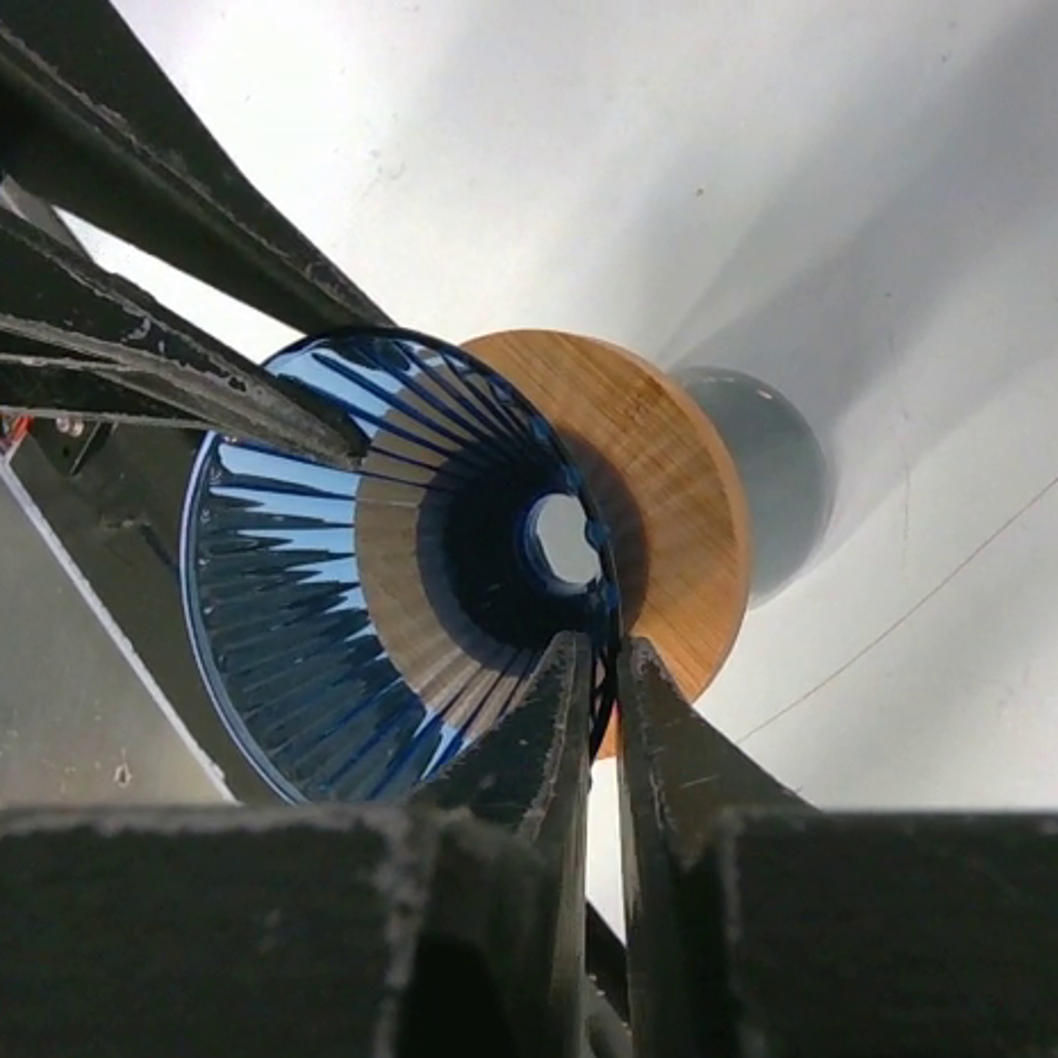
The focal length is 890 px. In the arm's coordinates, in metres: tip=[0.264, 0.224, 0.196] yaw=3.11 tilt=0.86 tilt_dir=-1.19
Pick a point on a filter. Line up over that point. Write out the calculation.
Filter: pixel (378, 608)
Going straight down, the gripper lands at: (693, 607)
Error right in the image: about -0.074 m
Error up in the image: about -0.003 m
Image right, in the arm's axes = (cos(yaw), sin(yaw)) = (cos(3.11), sin(3.11)) = (-1.000, 0.032)
Image up, in the arm's axes = (-sin(yaw), cos(yaw)) = (-0.032, -1.000)
Move = error right * image right + error up * image up = -0.074 * (-1.000, 0.032) + (-0.003) * (-0.032, -1.000) = (0.074, 0.001) m
Target = tip + move = (0.264, 0.224) + (0.074, 0.001) = (0.338, 0.225) m
Distance to move = sqrt(0.074^2 + 0.001^2) = 0.074 m
Lined up before the move (within 0.02 m)? 0.074 >= 0.02, so no
